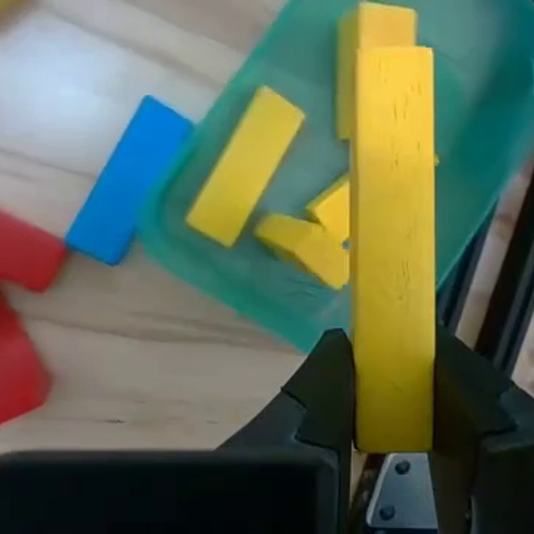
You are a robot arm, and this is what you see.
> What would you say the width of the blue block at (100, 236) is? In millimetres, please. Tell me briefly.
The blue block at (100, 236) measures 20 millimetres across.
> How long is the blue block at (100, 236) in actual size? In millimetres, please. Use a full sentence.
In the real world, the longest dimension of the blue block at (100, 236) is about 73 millimetres.
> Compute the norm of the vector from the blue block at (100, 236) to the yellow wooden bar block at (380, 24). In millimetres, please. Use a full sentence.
Measured in 3D, the distance from the blue block at (100, 236) to the yellow wooden bar block at (380, 24) is 160 millimetres.
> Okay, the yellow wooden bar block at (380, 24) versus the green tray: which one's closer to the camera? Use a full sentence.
Comparing how far the yellow wooden bar block at (380, 24) and the green tray are from the camera, the nearer is the yellow wooden bar block.
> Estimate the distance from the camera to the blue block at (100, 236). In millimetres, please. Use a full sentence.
The blue block at (100, 236) has a depth from the camera of 212 millimetres.
